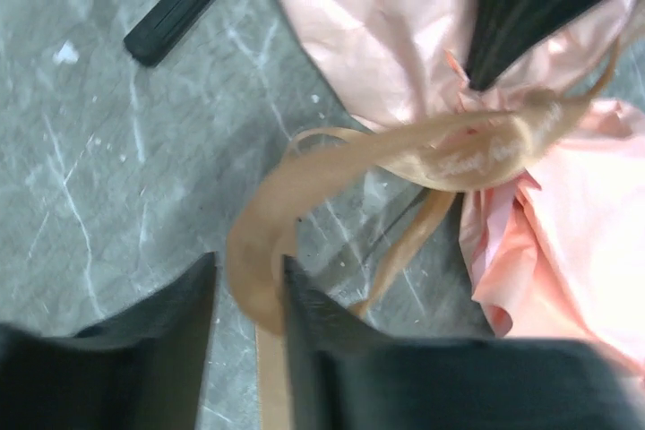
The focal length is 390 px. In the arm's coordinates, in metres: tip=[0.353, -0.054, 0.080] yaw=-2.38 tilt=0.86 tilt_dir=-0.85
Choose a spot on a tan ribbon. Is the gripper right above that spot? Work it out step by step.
Tan ribbon: at (457, 152)
Where the gripper would land: (247, 244)
Offset right in the image ≈ 0.093 m
Offset up in the image ≈ 0.047 m
Image right, in the arm's axes = (cos(yaw), sin(yaw)) = (cos(-2.38), sin(-2.38)) = (-0.724, -0.690)
Image up, in the arm's axes = (-sin(yaw), cos(yaw)) = (0.690, -0.724)
Move = offset right × image right + offset up × image up = 0.093 × (-0.724, -0.690) + 0.047 × (0.690, -0.724) = (-0.035, -0.098) m
Target = tip + move = (0.353, -0.054) + (-0.035, -0.098) = (0.318, -0.152) m
Distance to move = √((-0.035)² + (-0.098)²) = 0.104 m
Lined up (within 0.02 m)? 0.104 ≥ 0.02, so no
